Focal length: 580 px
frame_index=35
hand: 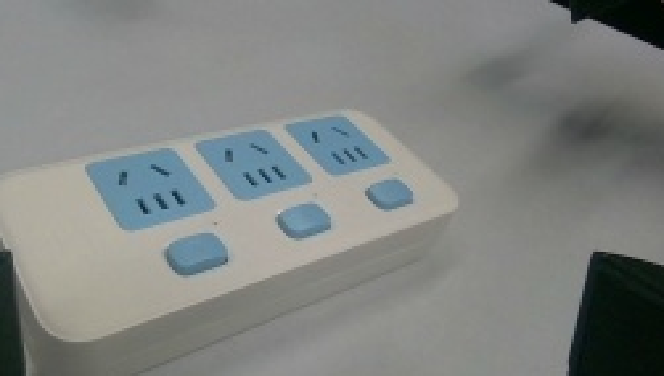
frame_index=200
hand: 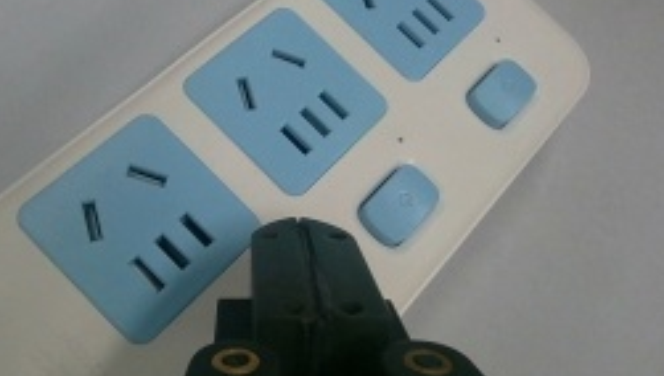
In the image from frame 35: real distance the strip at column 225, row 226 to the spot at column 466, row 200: 0.145 meters
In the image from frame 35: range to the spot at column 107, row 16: 0.325 meters
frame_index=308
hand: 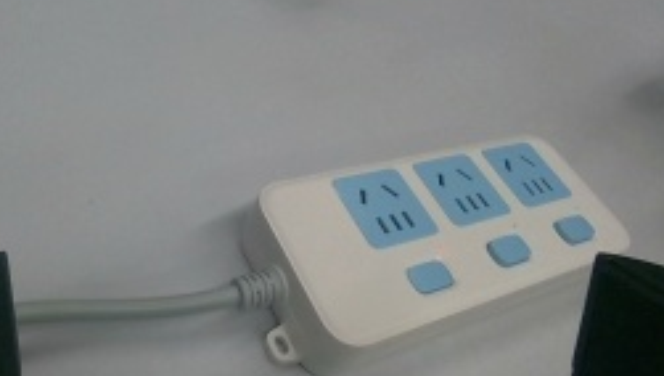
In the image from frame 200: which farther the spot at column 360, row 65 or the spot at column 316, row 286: The spot at column 360, row 65
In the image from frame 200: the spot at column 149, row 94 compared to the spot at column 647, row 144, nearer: The spot at column 149, row 94
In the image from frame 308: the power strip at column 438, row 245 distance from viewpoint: 0.231 meters
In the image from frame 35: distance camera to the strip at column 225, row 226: 0.186 meters
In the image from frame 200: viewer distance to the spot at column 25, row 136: 0.134 meters
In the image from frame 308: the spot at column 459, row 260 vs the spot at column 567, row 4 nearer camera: The spot at column 459, row 260
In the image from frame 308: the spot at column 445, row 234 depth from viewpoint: 0.236 meters
